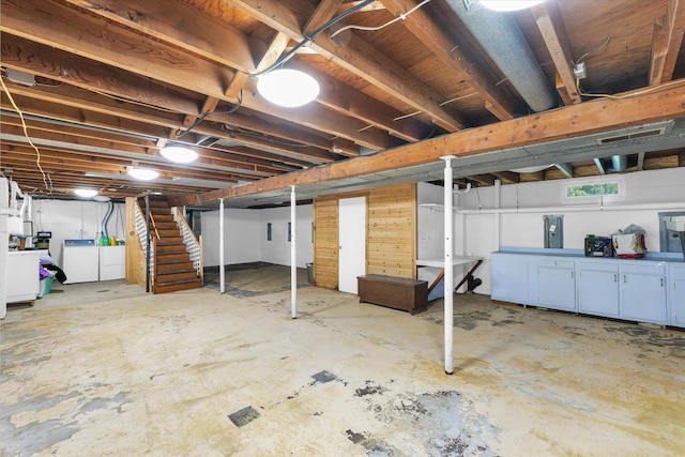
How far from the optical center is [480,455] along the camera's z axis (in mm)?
1798

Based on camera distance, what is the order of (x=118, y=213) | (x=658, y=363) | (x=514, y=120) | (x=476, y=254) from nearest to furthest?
(x=514, y=120) → (x=658, y=363) → (x=476, y=254) → (x=118, y=213)

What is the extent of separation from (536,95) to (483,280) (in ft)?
16.0

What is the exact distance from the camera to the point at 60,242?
8.05 meters

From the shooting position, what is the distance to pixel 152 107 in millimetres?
2438

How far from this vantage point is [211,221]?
10.7 m

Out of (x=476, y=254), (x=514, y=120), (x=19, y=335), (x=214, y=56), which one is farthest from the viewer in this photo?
(x=476, y=254)

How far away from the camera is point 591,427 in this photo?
6.66 feet

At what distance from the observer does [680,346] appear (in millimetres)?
3412

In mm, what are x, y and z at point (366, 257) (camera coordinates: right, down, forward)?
(489, 587, 6082)

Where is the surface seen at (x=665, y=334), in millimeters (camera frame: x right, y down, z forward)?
(4089, 1343, 3793)

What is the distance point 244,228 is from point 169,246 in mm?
4303

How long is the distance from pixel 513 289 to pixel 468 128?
365cm

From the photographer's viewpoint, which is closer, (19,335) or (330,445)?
(330,445)

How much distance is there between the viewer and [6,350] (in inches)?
131

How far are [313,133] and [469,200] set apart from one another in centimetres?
447

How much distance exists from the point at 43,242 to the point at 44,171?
4.09 meters

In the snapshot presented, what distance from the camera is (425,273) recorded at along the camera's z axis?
5559mm

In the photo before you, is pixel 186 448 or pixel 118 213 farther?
pixel 118 213

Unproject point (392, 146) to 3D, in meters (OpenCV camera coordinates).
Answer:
(0.57, -0.94, 3.43)

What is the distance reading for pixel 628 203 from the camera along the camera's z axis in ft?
15.4

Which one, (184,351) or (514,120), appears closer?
(514,120)

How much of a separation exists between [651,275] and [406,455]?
4.42m
